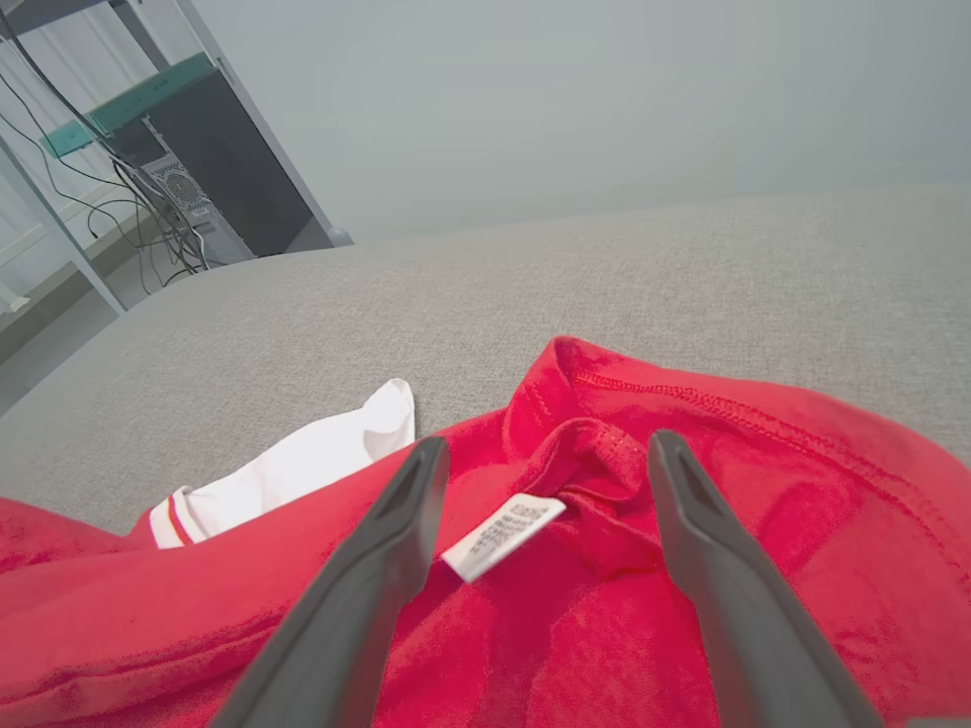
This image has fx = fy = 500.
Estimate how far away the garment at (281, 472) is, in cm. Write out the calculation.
Physical size ≈ 12.2 cm
Edges: (153, 539), (414, 404)
Size in pixels = √((414 − 153)² + (539 − 404)²) = 294 px
Distance from the camera = focal length × physical size / size in pixels = 500 × 12.2 / 294 = 20.7 cm
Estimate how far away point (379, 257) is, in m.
0.401
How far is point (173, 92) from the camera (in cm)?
125.4
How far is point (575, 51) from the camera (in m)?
0.524
